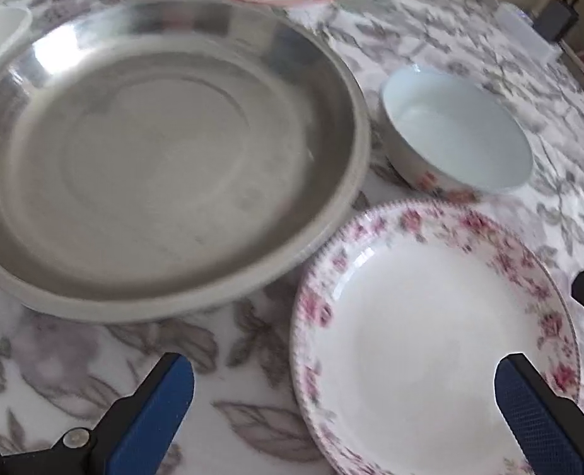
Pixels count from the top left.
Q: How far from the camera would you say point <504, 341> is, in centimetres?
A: Depth: 20.6 cm.
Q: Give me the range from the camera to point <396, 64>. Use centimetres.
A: Estimated at 32.9 cm.
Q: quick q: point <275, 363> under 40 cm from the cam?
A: Yes
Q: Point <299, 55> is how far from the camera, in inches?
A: The depth is 9.0 in.
